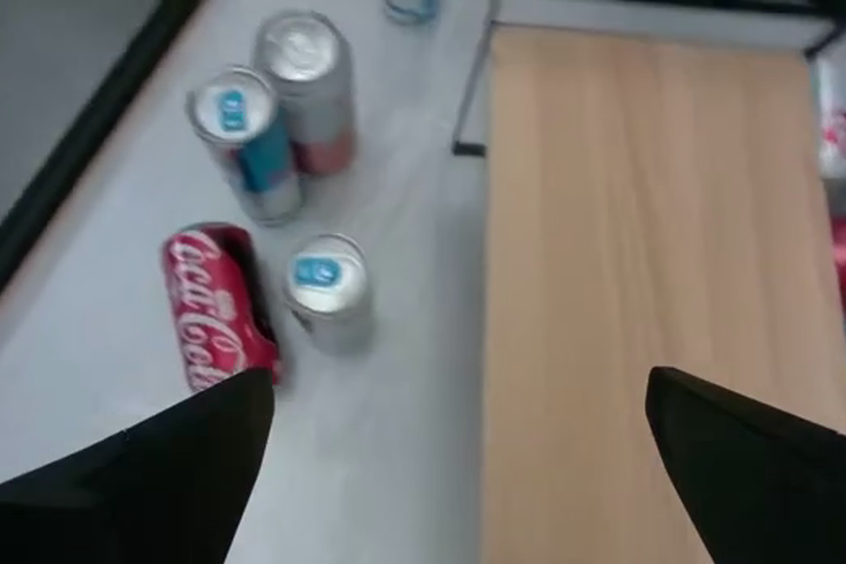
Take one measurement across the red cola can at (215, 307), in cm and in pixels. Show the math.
Physical size: about 5.4 cm
Edge pixels: (172, 317), (251, 300)
Size in the image = sqrt((251 - 172)^2 + (317 - 300)^2) = 81 px
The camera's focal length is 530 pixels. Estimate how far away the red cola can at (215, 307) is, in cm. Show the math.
Distance = focal length * physical size / size in the image = 530 * 5.4 / 81 = 35.3 cm
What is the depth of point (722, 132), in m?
0.304
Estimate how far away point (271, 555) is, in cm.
37.2
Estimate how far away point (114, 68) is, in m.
0.434
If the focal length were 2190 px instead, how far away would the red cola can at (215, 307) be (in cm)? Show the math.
Distance = focal length * physical size / size in the image = 2190 * 5.4 / 81 = 146.0 cm
